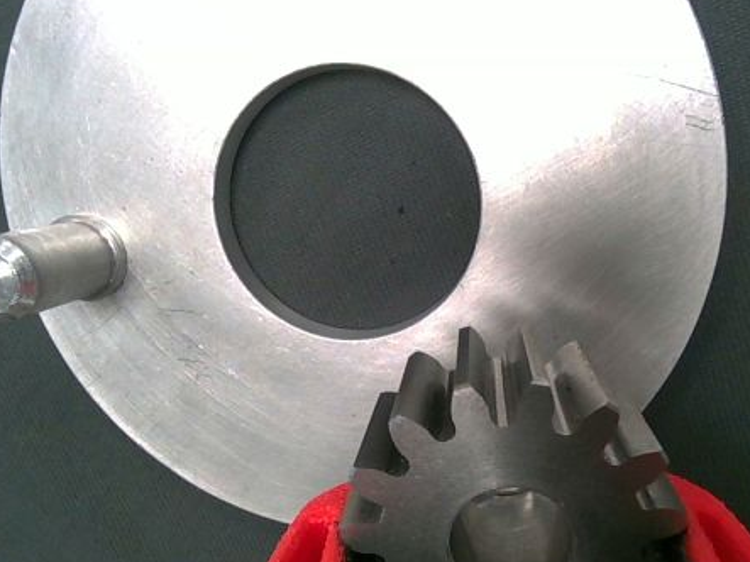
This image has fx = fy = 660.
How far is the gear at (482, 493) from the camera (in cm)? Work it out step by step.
Physical size ≈ 3.6 cm
Edges: (357, 457), (650, 542)
Size in the image = √((650 - 357)² + (542 - 457)²) = 305 px
Distance = focal length × physical size / size in the image = 660 × 3.6 / 305 = 7.8 cm
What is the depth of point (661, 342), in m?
0.121
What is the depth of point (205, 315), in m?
0.128
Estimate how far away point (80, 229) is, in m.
0.119
